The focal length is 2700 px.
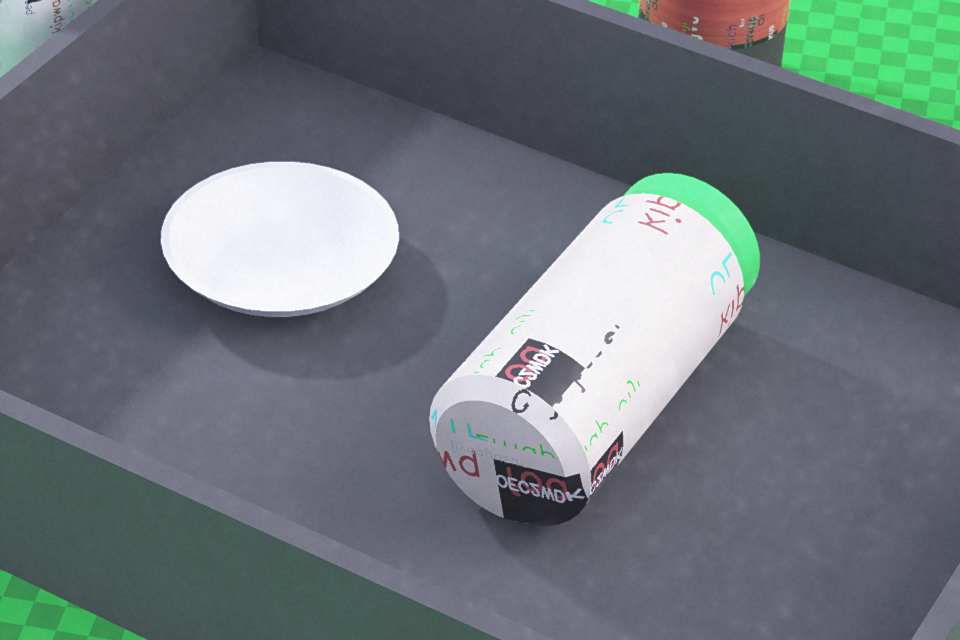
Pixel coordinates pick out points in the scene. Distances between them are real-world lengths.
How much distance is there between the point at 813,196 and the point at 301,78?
0.737 feet

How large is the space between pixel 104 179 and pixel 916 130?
31.4 cm

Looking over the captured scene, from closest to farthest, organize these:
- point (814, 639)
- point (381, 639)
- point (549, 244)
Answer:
1. point (381, 639)
2. point (814, 639)
3. point (549, 244)

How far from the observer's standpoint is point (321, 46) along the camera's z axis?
1100mm

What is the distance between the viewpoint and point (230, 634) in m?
0.845

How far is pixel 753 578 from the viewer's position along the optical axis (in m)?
0.896

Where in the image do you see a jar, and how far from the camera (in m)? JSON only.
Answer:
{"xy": [595, 350], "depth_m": 0.891}

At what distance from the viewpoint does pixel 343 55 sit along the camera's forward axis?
1096 mm

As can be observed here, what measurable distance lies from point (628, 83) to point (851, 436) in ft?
0.553

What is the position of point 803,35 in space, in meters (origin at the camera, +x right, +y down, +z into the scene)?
(0.137, -0.120, 1.141)

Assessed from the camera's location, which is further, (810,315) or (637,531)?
(810,315)

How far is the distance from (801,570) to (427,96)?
28.5 centimetres

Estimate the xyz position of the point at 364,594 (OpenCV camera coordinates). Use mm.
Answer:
(-34, 81, 797)

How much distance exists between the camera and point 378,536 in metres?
0.906

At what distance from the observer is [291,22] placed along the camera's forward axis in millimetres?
1101

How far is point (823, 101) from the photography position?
98.2 centimetres

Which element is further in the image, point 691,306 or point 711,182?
point 711,182

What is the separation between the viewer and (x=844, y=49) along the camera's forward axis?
113.4 centimetres
